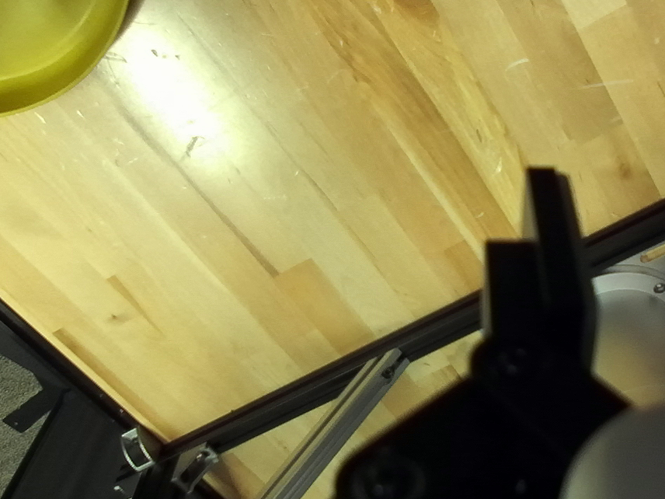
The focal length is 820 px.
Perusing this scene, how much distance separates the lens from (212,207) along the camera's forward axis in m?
0.610

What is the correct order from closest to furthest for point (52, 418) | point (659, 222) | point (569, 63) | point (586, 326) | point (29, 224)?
point (586, 326) → point (569, 63) → point (659, 222) → point (29, 224) → point (52, 418)

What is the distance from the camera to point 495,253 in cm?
12.9

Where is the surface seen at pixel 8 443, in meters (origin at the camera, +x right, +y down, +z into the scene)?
(-0.764, 0.464, 2.144)

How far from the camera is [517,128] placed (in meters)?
0.552

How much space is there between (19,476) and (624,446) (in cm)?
180.6

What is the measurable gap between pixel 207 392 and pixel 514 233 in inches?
11.48

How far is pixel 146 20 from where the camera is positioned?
534mm

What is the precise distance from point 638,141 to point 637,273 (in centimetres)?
10.4

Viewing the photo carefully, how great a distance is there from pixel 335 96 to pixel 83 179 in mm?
188

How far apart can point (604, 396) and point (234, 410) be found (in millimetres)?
647

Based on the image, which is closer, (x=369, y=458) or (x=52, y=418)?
(x=369, y=458)

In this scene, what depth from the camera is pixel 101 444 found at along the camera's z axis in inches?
64.00

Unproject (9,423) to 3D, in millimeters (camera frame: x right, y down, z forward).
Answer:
(-748, 407, 2101)

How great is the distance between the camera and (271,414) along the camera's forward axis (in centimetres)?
69.3

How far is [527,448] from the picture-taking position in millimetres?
95

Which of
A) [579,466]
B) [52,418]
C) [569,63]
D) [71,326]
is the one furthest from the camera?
[52,418]

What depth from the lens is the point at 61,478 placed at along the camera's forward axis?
1615 millimetres

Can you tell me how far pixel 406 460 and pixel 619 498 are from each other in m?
0.031

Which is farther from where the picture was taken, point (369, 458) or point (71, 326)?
point (71, 326)

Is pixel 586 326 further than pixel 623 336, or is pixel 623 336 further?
pixel 623 336

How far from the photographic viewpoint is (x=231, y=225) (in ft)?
2.022

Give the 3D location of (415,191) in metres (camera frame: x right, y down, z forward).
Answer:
(0.060, -0.042, 0.586)
